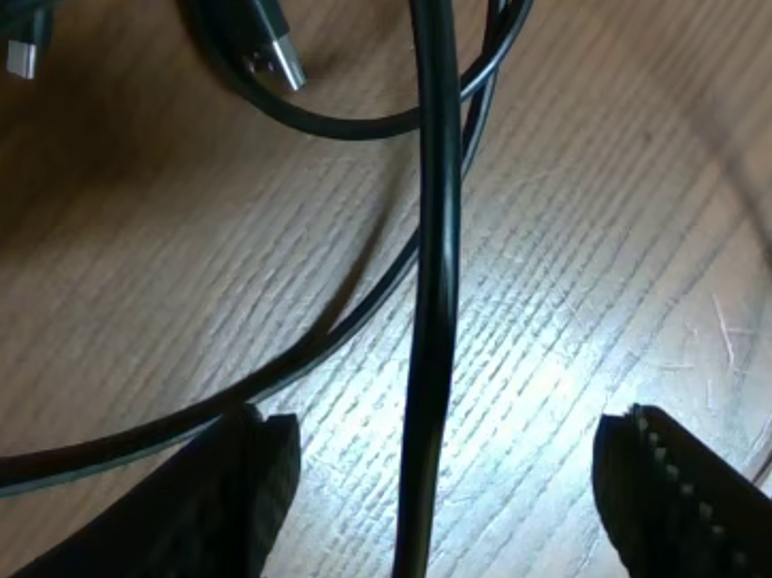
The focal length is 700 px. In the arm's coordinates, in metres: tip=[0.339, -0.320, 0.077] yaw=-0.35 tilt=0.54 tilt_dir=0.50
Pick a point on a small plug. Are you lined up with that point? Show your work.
Small plug: pixel (28, 41)
Spot straight below the gripper: (321, 317)
Error right in the image ≈ -0.062 m
Error up in the image ≈ 0.062 m
Image right, in the arm's axes = (cos(yaw), sin(yaw)) = (cos(-0.35), sin(-0.35)) = (0.939, -0.343)
Image up, in the arm's axes = (-sin(yaw), cos(yaw)) = (0.343, 0.939)
Move = error right * image right + error up * image up = -0.062 * (0.939, -0.343) + 0.062 * (0.343, 0.939) = (-0.037, 0.079) m
Goal = tip + move = (0.339, -0.320) + (-0.037, 0.079) = (0.302, -0.241) m
Distance to move = sqrt((-0.037)^2 + 0.079^2) = 0.087 m
Lined up (within 0.02 m)? 0.087 >= 0.02, so no
